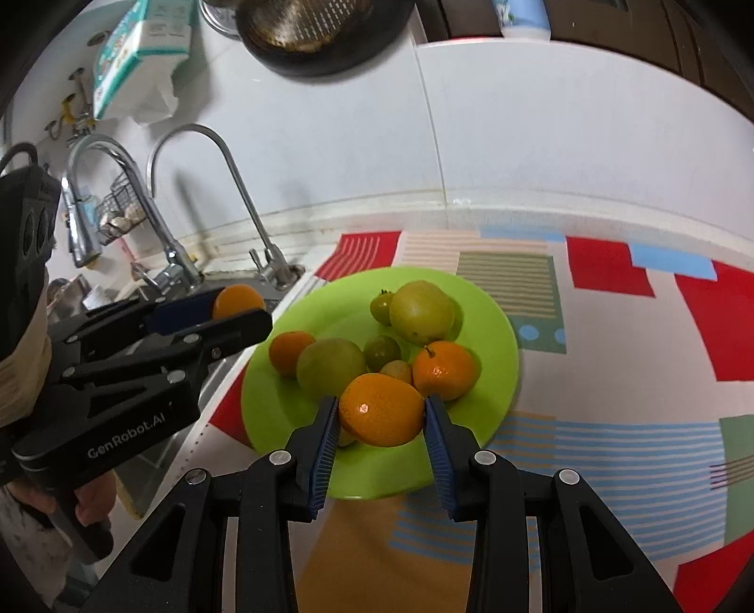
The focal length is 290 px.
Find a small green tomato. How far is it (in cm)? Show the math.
Pixel: (381, 307)
Opposite edges: (379, 322), (383, 290)
Apparent span = √((383 - 379)² + (322 - 290)²) = 32 px
Physical span ≈ 2.8 cm
Depth = focal length · physical span / apparent span = 290 · 2.8 / 32 = 25.4 cm
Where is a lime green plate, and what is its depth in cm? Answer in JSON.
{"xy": [485, 302], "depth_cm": 22.9}
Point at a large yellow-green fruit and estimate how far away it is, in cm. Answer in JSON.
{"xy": [421, 312], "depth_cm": 20.6}
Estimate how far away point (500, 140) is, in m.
0.255
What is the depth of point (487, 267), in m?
0.291
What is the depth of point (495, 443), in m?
0.163
